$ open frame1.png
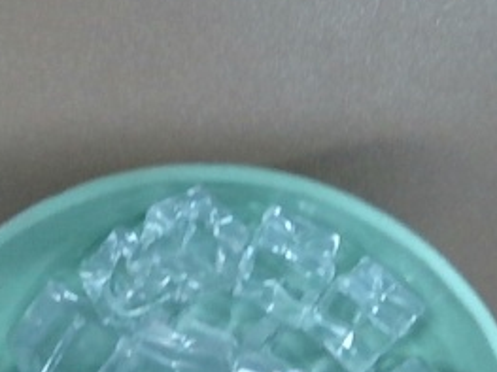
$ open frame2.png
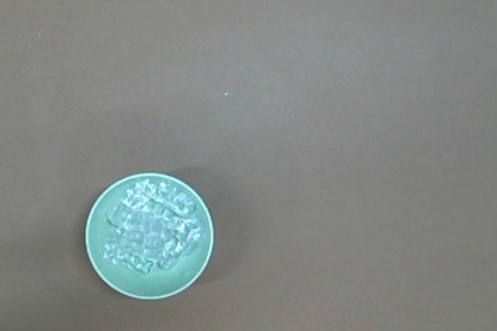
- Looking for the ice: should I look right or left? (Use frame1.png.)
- right
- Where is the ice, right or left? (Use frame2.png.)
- left
